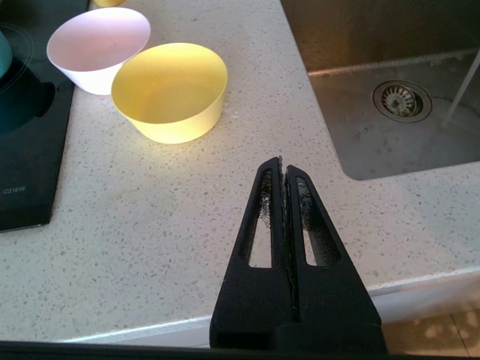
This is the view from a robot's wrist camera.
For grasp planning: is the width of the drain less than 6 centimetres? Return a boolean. false
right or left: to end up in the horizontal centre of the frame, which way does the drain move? left
